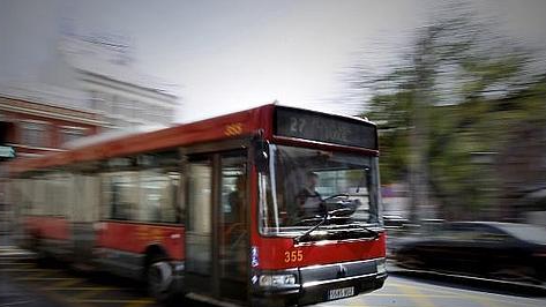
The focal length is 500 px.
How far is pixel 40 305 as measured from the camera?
8168 mm

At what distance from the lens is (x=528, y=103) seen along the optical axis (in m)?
19.7

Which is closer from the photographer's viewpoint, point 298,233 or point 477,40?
point 298,233

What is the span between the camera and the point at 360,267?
6824 mm

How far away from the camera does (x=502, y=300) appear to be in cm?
908

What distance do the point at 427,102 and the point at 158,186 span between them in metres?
15.6

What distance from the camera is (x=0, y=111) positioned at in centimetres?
832

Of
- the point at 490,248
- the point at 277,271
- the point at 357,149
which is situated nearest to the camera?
the point at 277,271

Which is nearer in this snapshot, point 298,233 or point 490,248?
point 298,233

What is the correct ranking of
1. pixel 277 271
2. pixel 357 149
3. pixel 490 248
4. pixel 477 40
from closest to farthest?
pixel 277 271 < pixel 357 149 < pixel 490 248 < pixel 477 40

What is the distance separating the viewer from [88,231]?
10341mm

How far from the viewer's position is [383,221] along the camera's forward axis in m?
7.38

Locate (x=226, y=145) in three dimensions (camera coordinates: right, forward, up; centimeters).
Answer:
(-63, 686, 10)

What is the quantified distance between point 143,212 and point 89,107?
91.9ft

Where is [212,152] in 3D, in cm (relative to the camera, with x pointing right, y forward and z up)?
(-85, 711, 1)

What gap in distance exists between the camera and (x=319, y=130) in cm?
672

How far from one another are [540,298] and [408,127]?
13602mm

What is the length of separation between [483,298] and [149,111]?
29.1 meters

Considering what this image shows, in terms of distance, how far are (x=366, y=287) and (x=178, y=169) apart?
3.32 meters

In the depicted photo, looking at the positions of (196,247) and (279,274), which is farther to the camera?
(196,247)

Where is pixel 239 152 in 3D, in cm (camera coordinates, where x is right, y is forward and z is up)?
(-45, 666, 1)

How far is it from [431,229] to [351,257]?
729cm

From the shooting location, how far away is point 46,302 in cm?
836
